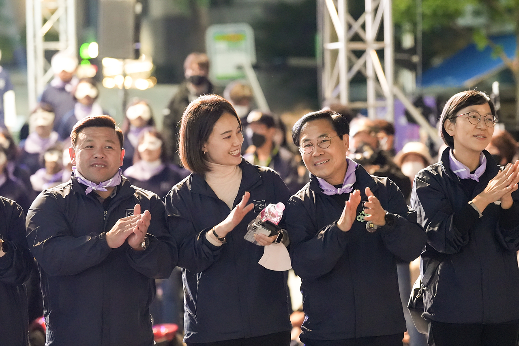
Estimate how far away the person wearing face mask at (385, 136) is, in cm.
1307.0
